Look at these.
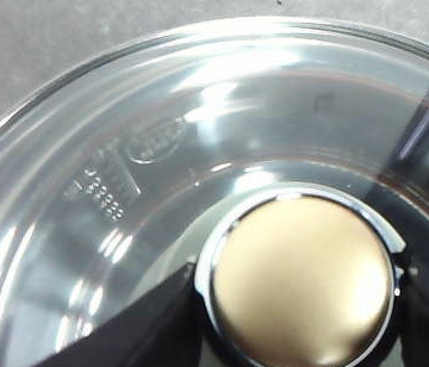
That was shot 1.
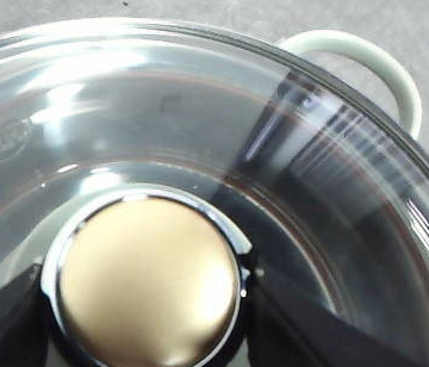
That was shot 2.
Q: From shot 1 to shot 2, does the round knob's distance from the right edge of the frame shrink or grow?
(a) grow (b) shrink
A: a
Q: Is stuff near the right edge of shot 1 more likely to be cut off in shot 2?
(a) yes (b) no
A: b
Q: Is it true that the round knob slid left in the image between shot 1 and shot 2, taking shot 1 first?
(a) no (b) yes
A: b
